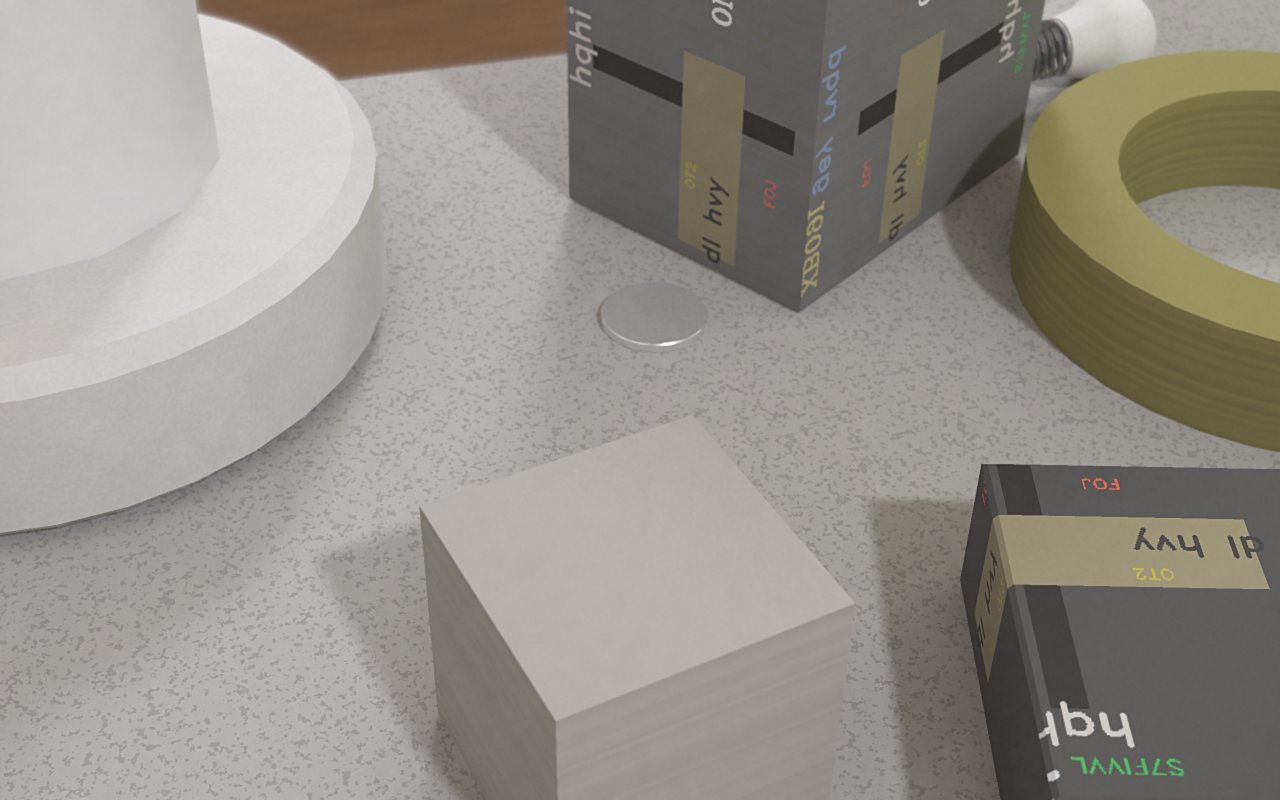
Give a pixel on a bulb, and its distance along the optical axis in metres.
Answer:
(1094,38), 0.409 metres

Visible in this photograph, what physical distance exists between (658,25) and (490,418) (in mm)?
83

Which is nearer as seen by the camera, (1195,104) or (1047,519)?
(1047,519)

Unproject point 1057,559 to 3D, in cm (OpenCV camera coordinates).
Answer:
(6.2, 2.3, 25.6)

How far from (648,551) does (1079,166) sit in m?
0.16

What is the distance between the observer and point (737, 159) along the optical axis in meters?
0.34

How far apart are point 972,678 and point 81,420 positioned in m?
0.15

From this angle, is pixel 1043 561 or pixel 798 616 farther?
pixel 1043 561

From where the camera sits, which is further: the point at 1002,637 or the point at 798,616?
the point at 1002,637

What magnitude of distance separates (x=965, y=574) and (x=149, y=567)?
0.14 metres

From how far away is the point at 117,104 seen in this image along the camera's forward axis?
0.29 metres

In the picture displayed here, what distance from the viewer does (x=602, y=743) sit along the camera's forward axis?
0.22m

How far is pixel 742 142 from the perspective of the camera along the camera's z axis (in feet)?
1.10

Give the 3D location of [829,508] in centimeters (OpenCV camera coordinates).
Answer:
(3.3, 1.9, 30.4)

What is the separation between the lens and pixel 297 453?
0.31 meters

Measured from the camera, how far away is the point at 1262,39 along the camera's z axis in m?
0.44

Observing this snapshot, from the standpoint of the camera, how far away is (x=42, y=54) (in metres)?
0.28

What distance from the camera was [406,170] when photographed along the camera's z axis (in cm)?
38.9
